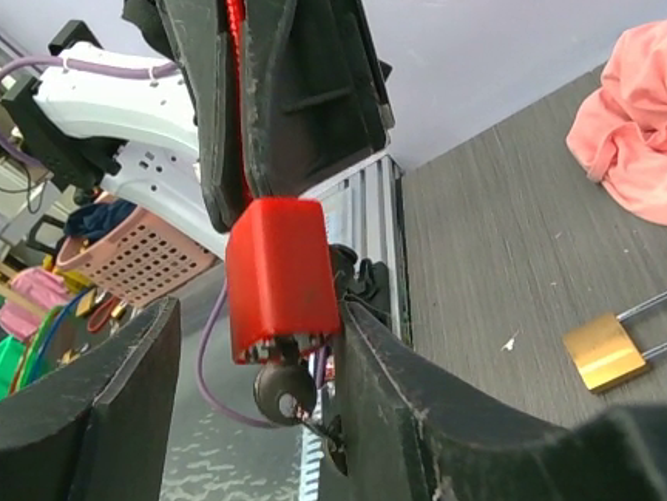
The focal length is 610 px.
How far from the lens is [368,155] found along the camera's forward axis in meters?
0.213

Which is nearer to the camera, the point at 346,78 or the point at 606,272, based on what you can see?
the point at 346,78

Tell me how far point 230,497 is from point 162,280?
485 millimetres

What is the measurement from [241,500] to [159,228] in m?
0.471

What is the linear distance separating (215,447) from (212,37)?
0.649 meters

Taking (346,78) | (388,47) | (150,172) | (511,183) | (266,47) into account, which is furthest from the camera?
(388,47)

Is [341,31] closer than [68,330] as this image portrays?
Yes

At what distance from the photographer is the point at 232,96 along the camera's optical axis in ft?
0.550

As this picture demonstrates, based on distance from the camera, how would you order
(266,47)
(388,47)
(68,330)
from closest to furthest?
1. (266,47)
2. (388,47)
3. (68,330)

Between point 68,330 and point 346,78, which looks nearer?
point 346,78

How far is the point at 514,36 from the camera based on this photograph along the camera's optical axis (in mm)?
765

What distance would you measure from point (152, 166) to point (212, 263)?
1.706 ft

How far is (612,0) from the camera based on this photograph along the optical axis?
732 millimetres

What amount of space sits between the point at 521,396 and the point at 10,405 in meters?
0.507

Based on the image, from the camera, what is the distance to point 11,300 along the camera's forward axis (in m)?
3.161

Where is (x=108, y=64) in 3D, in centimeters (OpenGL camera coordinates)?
(-16.6, 13.8, -42.9)

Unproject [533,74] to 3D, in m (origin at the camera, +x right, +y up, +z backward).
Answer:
(0.253, 0.224, -0.799)

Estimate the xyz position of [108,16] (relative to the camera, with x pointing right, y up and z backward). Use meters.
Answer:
(-0.291, 0.304, -0.750)

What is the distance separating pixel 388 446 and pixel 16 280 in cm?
365.3

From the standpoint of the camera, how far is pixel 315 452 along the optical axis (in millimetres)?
634

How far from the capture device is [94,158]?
0.504 meters

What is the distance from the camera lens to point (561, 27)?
0.756m

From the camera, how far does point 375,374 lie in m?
0.096
